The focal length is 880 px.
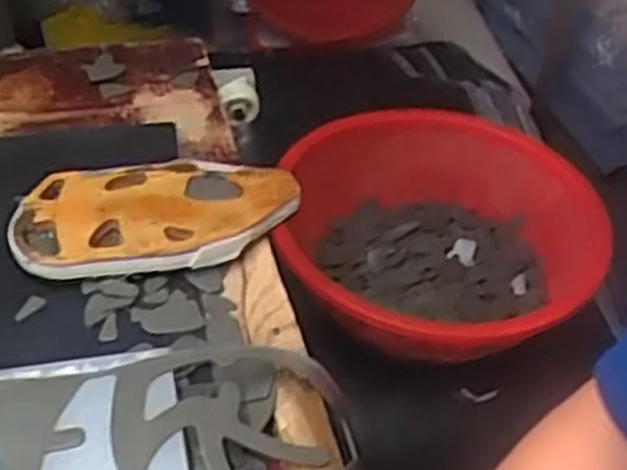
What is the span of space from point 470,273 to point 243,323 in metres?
0.525

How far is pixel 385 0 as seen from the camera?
177.2cm

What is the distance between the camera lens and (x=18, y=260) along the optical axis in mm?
626

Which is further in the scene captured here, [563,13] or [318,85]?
[563,13]

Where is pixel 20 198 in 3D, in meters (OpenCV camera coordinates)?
(-0.228, -0.029, 0.680)

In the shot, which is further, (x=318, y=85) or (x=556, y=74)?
(x=556, y=74)

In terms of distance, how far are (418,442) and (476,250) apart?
0.829ft

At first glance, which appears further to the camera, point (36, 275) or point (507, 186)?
point (507, 186)

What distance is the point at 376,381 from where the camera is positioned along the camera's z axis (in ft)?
3.363

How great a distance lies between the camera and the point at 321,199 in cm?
115.1

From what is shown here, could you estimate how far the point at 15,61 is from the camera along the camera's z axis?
2.711ft

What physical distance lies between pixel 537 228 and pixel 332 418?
645 mm

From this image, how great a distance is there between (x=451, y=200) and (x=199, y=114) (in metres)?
0.497

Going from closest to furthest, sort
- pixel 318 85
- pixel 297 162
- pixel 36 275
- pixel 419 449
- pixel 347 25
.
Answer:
pixel 36 275
pixel 419 449
pixel 297 162
pixel 318 85
pixel 347 25

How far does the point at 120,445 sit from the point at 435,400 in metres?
0.593

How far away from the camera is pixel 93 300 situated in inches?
24.46

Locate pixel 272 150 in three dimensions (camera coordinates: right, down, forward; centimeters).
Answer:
(-5.6, -11.8, 122.7)

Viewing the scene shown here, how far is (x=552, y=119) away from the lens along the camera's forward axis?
1997 mm

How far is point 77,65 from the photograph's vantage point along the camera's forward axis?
0.816 meters

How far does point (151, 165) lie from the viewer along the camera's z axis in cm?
69.1

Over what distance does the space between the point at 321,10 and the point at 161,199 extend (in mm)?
1072

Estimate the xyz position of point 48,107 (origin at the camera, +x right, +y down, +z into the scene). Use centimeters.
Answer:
(-23.6, -11.4, 77.7)

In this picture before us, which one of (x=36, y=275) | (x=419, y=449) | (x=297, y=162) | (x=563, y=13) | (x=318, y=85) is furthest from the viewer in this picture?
(x=563, y=13)
